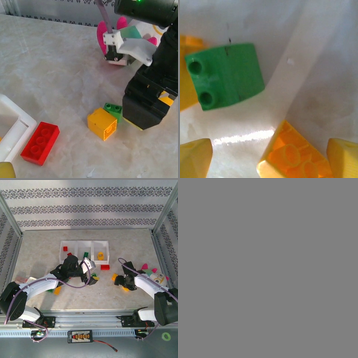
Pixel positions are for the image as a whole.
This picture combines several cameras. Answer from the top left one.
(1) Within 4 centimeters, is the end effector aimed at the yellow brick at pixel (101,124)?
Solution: No
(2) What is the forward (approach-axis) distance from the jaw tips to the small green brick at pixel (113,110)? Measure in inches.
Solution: 8.2 inches
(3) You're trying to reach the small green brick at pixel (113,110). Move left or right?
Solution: Right
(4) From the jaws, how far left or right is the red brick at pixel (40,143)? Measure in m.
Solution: Left: 0.099 meters
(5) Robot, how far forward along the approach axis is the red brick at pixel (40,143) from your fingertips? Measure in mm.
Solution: 159 millimeters
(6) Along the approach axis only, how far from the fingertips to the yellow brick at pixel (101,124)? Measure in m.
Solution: 0.180 meters
